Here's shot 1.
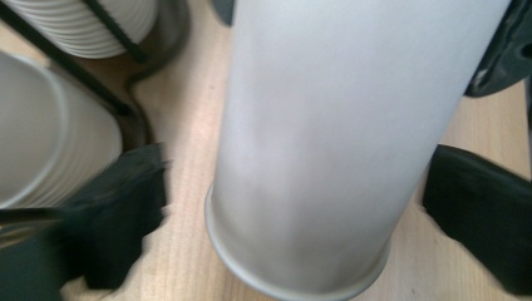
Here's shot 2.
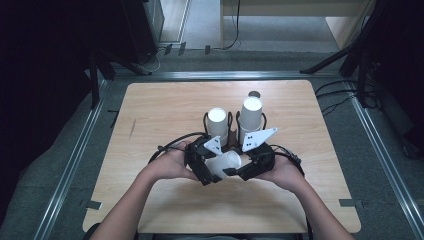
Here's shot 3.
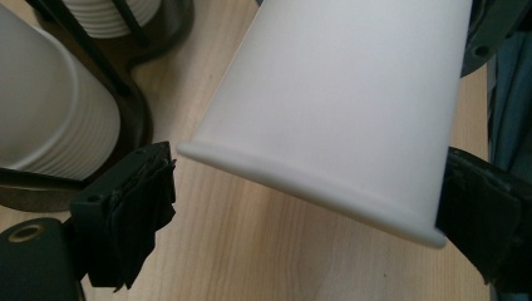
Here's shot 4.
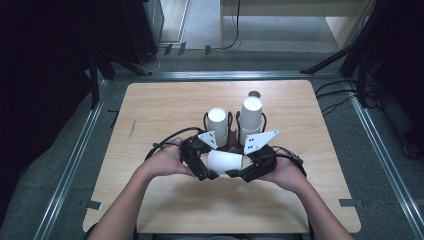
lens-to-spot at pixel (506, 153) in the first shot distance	18 cm.
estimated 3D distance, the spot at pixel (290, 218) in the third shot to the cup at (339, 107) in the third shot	14 cm.
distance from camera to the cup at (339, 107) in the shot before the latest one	5 cm.
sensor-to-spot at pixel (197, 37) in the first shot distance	20 cm.
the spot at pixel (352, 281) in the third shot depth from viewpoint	18 cm.
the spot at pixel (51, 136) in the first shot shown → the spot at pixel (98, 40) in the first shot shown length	8 cm.
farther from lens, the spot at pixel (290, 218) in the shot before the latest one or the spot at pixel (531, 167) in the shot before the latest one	The spot at pixel (531, 167) in the shot before the latest one.
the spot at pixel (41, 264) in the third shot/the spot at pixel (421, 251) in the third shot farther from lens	The spot at pixel (421, 251) in the third shot.
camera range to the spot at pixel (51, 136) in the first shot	11 cm.
